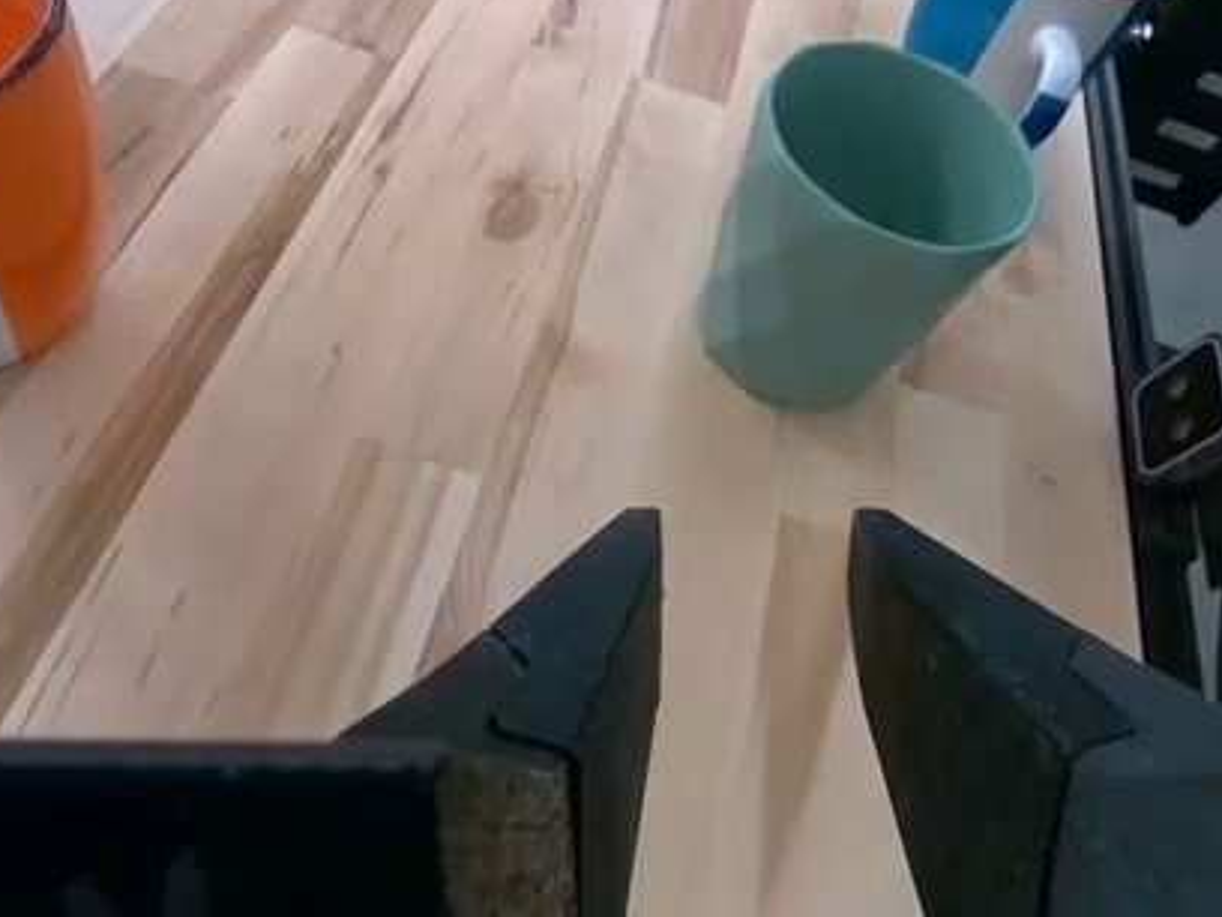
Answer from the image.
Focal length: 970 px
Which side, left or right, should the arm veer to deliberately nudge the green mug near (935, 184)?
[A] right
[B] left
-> [A] right
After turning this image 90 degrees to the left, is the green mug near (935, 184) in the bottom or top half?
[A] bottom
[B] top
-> [B] top
